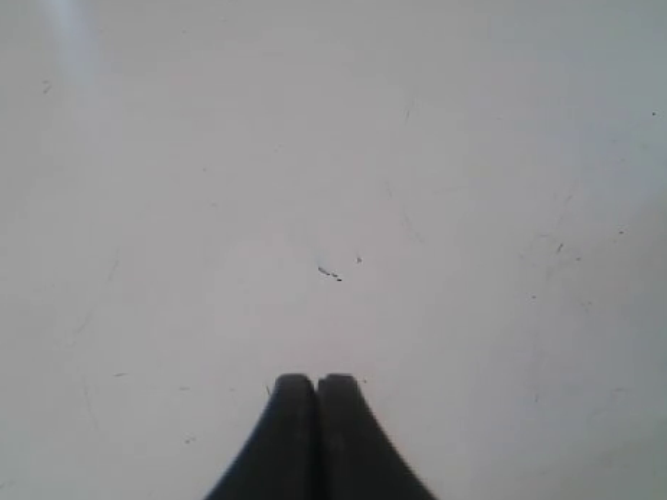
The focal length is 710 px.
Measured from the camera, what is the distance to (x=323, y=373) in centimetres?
26.9

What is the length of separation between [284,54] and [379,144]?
120 mm

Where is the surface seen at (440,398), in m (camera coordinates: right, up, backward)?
(0.039, -0.054, -0.262)

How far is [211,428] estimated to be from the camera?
0.250m

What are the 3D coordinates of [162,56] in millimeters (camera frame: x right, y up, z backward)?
(-113, 128, -463)

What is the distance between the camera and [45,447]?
0.244 meters

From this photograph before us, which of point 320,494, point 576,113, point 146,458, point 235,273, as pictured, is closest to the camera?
point 320,494

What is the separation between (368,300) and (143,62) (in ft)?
0.835

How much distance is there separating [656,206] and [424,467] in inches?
7.35

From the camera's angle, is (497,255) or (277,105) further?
(277,105)

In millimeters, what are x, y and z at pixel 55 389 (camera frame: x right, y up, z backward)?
(-103, -52, -262)

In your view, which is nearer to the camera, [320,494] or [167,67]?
[320,494]

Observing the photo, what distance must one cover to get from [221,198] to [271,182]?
0.090 feet

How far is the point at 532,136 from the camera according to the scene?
39.0 cm

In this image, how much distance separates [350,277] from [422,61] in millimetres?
203

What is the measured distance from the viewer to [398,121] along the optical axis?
40.2cm

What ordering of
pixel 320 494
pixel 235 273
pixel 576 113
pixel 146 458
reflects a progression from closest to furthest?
pixel 320 494 < pixel 146 458 < pixel 235 273 < pixel 576 113

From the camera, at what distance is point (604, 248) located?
0.324 m

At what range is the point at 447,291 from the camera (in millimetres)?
303

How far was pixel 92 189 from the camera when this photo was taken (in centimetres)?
35.5

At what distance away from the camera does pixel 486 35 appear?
0.477 meters

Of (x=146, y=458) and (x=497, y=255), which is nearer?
(x=146, y=458)

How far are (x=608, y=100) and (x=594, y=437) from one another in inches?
9.24
